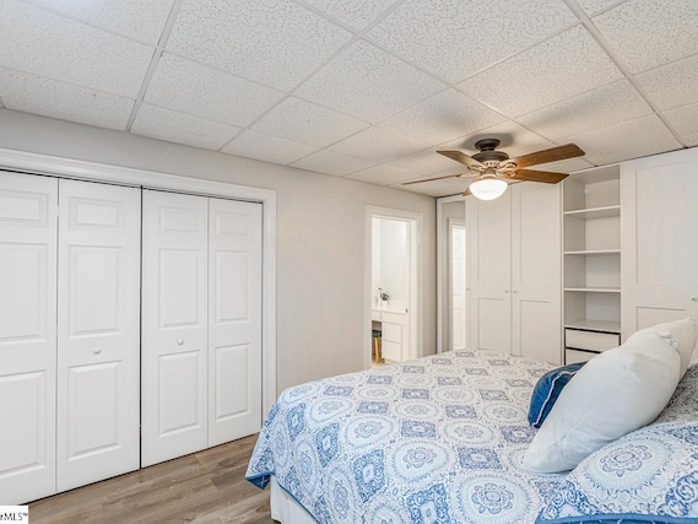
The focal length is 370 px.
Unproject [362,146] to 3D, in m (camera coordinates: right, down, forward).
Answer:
(0.11, -0.91, 2.95)

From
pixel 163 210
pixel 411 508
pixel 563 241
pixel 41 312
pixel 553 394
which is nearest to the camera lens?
pixel 411 508

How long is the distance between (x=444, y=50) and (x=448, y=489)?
174 centimetres

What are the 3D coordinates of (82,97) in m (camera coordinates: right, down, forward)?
(-1.51, -0.94, 2.19)

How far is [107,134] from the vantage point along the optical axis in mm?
2672

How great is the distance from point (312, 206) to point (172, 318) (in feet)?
5.22

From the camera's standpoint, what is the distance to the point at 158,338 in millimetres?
2907

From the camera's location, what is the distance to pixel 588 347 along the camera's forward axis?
3.33m

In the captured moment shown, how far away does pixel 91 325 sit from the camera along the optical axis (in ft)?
8.66

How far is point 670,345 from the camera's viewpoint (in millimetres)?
1343

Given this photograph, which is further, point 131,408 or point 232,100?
point 131,408

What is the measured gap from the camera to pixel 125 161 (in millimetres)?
2737

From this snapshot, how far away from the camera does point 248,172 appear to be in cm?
331

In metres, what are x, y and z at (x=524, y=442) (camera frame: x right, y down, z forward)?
(0.70, 0.71, 1.45)

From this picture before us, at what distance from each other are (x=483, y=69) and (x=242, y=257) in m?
2.38

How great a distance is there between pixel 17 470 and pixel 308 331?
2.17 meters

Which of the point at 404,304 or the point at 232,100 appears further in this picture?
the point at 404,304

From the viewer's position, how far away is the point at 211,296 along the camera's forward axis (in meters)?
3.15

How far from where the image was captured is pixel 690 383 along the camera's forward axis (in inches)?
57.5

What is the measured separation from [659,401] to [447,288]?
12.5 feet

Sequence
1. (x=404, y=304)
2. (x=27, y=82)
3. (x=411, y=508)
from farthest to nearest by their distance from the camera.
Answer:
(x=404, y=304) > (x=27, y=82) > (x=411, y=508)

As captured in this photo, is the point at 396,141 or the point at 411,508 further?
the point at 396,141

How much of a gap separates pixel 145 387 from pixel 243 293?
3.28ft
